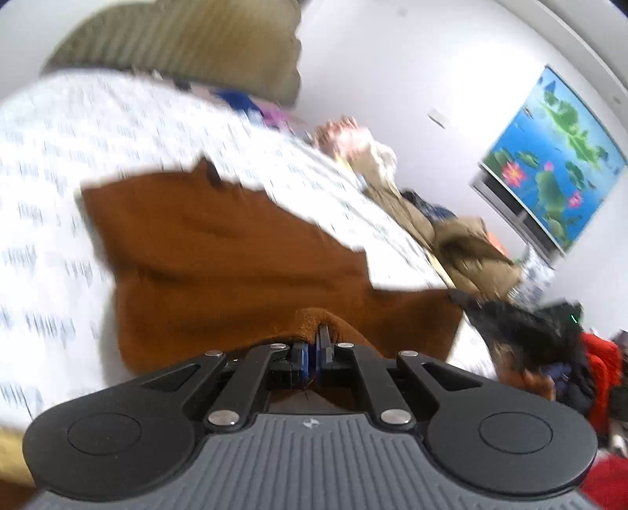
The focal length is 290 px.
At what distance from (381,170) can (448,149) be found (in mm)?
1383

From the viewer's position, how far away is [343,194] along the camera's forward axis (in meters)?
0.83

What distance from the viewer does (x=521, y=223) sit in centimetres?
210.5

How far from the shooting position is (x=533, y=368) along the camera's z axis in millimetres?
276

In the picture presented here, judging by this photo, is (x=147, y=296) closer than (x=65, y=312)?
No

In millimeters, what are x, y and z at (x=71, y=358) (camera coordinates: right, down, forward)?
(-179, 73, 157)

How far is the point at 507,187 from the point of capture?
2.07 m

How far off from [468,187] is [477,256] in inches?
67.19

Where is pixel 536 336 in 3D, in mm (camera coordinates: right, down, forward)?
(272, 92, 269)

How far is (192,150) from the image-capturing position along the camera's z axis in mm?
533

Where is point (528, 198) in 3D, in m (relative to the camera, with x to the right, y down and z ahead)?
(1.901, -0.547, 2.009)

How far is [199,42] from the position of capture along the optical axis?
112.3 cm

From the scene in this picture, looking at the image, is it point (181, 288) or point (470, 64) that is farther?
point (470, 64)

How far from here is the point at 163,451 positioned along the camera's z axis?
46 mm

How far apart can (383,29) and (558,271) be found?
2.76 metres

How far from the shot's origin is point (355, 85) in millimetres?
2263

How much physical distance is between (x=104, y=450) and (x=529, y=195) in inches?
111.32

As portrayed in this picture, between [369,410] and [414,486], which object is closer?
[414,486]

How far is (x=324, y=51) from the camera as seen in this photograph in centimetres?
217.0

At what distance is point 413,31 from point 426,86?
0.58 metres

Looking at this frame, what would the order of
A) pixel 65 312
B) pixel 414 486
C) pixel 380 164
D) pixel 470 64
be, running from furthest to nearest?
1. pixel 470 64
2. pixel 380 164
3. pixel 65 312
4. pixel 414 486

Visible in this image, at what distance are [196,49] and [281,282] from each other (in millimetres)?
1470

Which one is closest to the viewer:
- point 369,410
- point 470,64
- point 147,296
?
point 369,410
